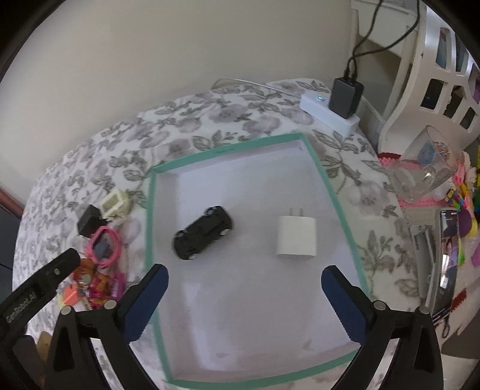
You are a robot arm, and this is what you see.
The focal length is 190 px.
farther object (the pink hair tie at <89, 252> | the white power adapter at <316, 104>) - The white power adapter.
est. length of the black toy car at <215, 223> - 7.5 centimetres.
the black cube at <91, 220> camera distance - 22.8 centimetres.
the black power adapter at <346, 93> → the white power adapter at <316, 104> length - 7.4 centimetres.
